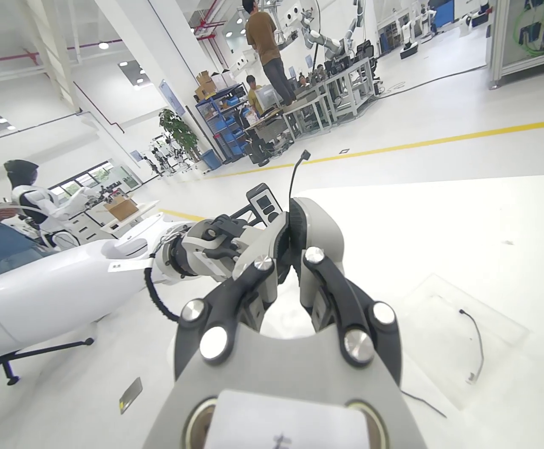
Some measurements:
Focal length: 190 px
1. I need the actual distance from pixel (496, 231) to pixel (101, 35), not the on-screen one. Tell me briefly.
Roughly 794.9 centimetres.
2. I'm wondering how far pixel (267, 237) is from pixel (320, 104). Answer in a sentence.
They're about 426.0 centimetres apart.
3. Which is the far one, pixel (267, 237) or pixel (496, 231)? Answer in a sentence.
Pixel (496, 231) is the more distant one.
4. At what distance from the camera does pixel (101, 35) appear? Answer in a sentence.
It's roughly 468.4 centimetres from the lens.
5. If you measured straight from pixel (480, 375) to pixel (460, 18) with a ruler, what would you get? Tell me briefly.
Roughly 723.6 centimetres.
6. Tell me if pixel (320, 104) is nearer to the camera than 900 centimetres. True or false?
True.
7. Need depth of pixel (199, 324) from the camera. Tell me briefly.
6.5 centimetres.
